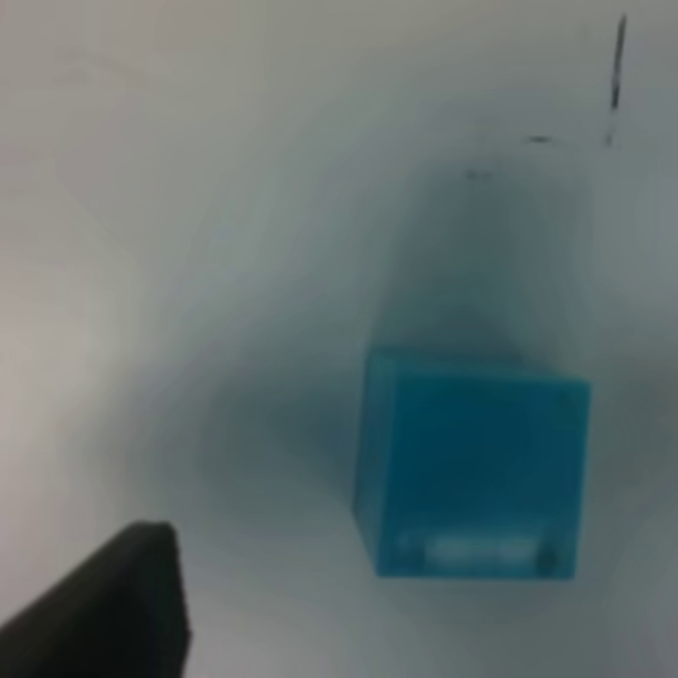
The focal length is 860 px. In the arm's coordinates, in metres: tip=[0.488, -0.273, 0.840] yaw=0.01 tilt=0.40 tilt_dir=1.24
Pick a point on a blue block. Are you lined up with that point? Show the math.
Blue block: pixel (471, 459)
Spot straight below the gripper: (398, 499)
Gap right in the picture ≈ 0.014 m
Gap up in the picture ≈ 0.007 m
Picture right, in the arm's axes = (cos(yaw), sin(yaw)) = (cos(0.01), sin(0.01)) = (1.000, 0.010)
Picture up, in the arm's axes = (-sin(yaw), cos(yaw)) = (-0.010, 1.000)
Move = gap right × picture right + gap up × picture up = 0.014 × (1.000, 0.010) + 0.007 × (-0.010, 1.000) = (0.014, 0.007) m
Goal = tip + move = (0.488, -0.273) + (0.014, 0.007) = (0.502, -0.266) m
Length of the move = √(0.014² + 0.007²) = 0.016 m
Lined up (within 0.02 m)? 0.016 < 0.02, so yes
